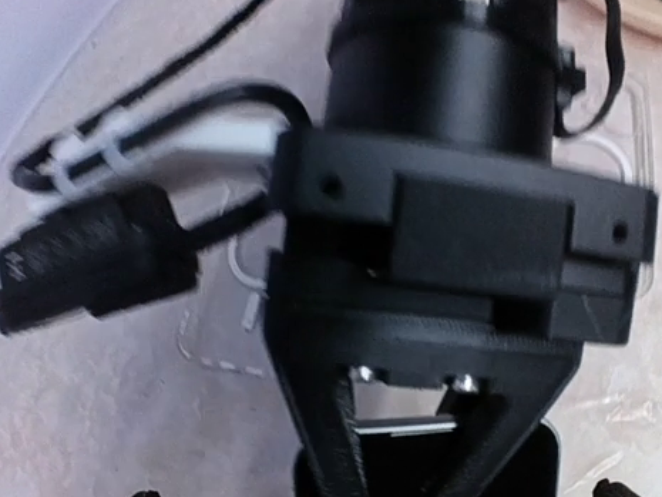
From the lens, the surface at (639, 239) is about 6.9 cm away.
Between the surface at (116, 143) and the surface at (477, 218), the object deeper in the scene is the surface at (116, 143).
The distance from the camera to the surface at (563, 379) comes out to 9.2 cm.
Straight-line distance, the surface at (406, 486) to the surface at (416, 363): 3.7 cm.
